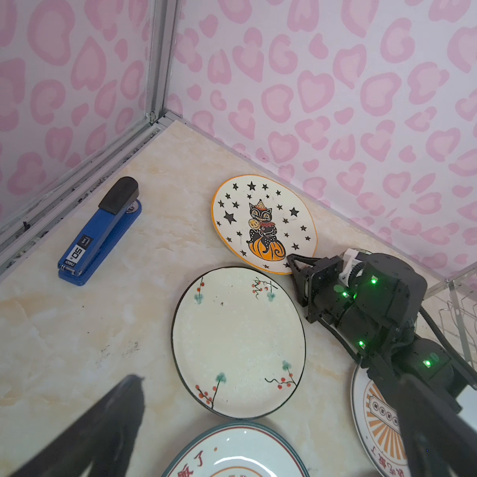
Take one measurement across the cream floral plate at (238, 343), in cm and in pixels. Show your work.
True span: about 20.0 cm
Edge pixels: (174, 358), (303, 327)
Apparent span = sqrt((303 - 174)^2 + (358 - 327)^2) = 133 px
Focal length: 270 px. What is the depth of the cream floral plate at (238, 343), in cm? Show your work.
Depth = focal length * true span / apparent span = 270 * 20.0 / 133 = 40.6 cm
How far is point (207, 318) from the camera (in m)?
0.383
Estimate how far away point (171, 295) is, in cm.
38.9
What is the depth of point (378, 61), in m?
0.468
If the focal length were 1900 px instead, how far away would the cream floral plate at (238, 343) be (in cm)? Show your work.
Depth = focal length * true span / apparent span = 1900 * 20.0 / 133 = 285.7 cm
